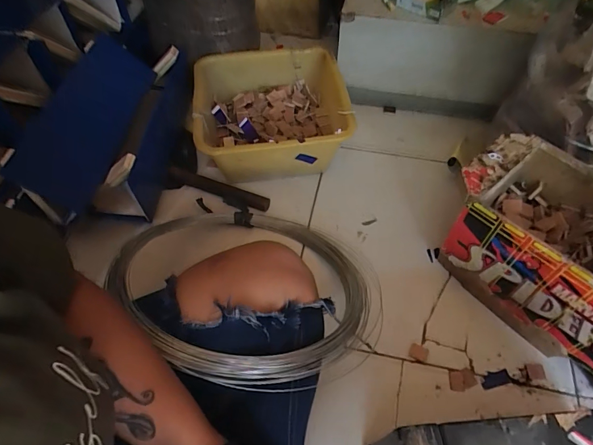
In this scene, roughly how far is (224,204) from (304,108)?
0.24 m

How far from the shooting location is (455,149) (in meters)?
0.74

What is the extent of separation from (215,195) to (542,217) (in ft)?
1.75

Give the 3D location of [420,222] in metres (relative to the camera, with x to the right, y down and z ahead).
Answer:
(0.227, 0.001, 0.700)

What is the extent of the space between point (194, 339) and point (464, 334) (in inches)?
15.14

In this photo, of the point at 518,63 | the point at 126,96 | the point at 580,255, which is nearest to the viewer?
the point at 580,255

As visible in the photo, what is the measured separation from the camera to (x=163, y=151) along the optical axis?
0.72 m

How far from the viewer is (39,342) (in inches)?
8.84

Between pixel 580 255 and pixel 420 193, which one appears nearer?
pixel 580 255

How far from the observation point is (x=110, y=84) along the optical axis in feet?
2.28

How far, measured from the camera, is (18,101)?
551 millimetres

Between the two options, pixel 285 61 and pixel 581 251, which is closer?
pixel 581 251

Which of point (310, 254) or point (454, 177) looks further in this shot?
point (454, 177)

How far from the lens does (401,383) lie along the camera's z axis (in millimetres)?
523

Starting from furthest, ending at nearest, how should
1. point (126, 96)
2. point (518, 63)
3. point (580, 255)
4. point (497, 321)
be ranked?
point (126, 96) > point (518, 63) > point (497, 321) > point (580, 255)

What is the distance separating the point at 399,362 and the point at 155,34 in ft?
2.46

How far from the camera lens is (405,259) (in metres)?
0.65

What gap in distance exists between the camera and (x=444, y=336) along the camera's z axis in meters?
0.55

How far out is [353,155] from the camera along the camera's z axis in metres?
0.77

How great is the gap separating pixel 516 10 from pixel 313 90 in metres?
0.39

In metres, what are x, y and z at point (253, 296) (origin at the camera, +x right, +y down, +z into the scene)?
(-0.047, 0.080, 0.416)

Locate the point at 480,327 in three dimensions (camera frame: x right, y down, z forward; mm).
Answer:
(271, 154, 559)

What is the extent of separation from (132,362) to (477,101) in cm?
74.5
